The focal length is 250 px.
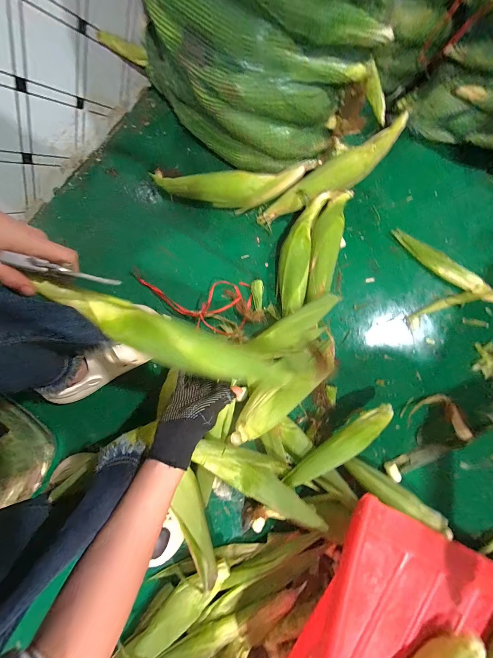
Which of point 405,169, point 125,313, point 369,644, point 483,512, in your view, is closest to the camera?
point 125,313

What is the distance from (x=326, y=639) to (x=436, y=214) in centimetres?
81.8

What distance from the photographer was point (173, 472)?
0.31 metres

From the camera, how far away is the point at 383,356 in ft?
1.82

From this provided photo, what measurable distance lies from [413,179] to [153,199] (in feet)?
2.14

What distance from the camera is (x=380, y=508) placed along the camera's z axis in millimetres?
415

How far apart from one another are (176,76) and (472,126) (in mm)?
685

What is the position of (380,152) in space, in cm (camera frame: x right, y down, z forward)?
(32.1, -42.3, 61.2)

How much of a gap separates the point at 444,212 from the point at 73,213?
89.4 centimetres

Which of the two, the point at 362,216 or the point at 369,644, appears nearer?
the point at 369,644

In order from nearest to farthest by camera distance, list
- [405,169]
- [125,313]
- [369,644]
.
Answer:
[125,313] → [369,644] → [405,169]

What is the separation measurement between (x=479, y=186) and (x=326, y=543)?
2.887ft

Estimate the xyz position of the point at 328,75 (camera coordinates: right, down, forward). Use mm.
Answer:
(144, -446, 448)

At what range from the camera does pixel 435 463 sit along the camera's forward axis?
513mm

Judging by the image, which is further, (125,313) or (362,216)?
(362,216)

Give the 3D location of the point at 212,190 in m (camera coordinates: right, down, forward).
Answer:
(-0.079, -0.315, 0.580)

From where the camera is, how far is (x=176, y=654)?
39.8 cm

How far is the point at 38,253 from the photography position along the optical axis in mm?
289

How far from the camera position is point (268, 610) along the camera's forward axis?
0.42 m

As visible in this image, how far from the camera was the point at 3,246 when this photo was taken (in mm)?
273

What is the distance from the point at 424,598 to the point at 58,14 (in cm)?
118.1

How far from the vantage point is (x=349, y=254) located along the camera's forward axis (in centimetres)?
59.5

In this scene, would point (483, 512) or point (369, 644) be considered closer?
point (369, 644)
